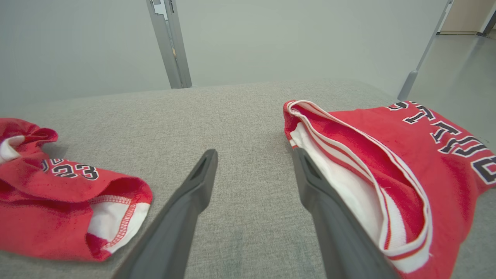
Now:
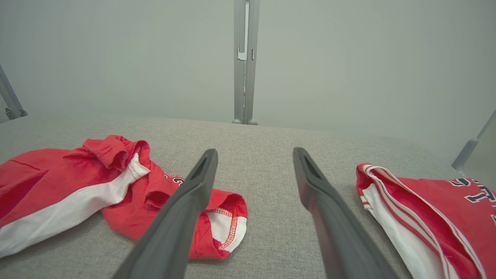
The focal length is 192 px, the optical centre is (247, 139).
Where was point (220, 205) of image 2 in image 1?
[107, 192]
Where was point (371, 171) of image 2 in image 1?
[294, 107]
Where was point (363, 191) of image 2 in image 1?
[291, 134]
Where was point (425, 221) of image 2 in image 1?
[359, 153]
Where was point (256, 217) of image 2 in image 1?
[164, 193]
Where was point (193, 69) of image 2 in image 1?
[104, 34]
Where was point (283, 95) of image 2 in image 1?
[220, 52]
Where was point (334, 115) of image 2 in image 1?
[279, 67]
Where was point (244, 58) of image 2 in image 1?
[163, 12]
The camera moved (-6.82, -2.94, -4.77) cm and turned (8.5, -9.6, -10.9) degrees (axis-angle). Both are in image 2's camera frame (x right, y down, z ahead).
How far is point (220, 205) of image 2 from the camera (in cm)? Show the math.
In image 1: (107, 192)
Lens distortion: small
Without the rotation = (107, 192) rotated by (-8.5, 9.6, 10.9) degrees = (138, 193)
Shift in x = 138 - 220 = -82 px
Pixels from centre = 138 - 247 = -109 px
Depth = (focal length · move right - pixels from centre · move ahead) / shift = (192 · (-6.82) - (-109) · (-4.77)) / (-82) = (-1309.44 - 519.93) / (-82) = -1829.37 / (-82) = 22.3 cm
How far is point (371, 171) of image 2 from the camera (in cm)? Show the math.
In image 1: (294, 107)
Lens distortion: small
Without the rotation = (294, 107) rotated by (-8.5, 9.6, 10.9) degrees = (332, 148)
Shift in x = 332 - 371 = -39 px
Pixels from centre = 332 - 247 = 85 px
Depth = (focal length · move right - pixels from centre · move ahead) / shift = (192 · (-6.82) - 85 · (-4.77)) / (-39) = (-1309.44 - (-405.45)) / (-39) = -903.99 / (-39) = 23.2 cm
